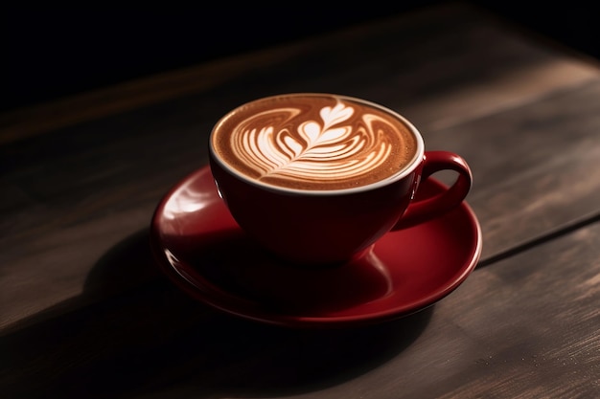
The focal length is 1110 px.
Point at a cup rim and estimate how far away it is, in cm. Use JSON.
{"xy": [326, 191], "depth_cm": 47.9}
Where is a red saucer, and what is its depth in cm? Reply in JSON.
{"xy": [300, 290], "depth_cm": 51.1}
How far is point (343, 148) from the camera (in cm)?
51.7
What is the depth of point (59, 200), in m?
0.600
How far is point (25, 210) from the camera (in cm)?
59.0
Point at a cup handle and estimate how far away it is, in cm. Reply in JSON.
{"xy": [443, 197], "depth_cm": 53.1}
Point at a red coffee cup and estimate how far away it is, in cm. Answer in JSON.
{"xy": [324, 179], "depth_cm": 49.1}
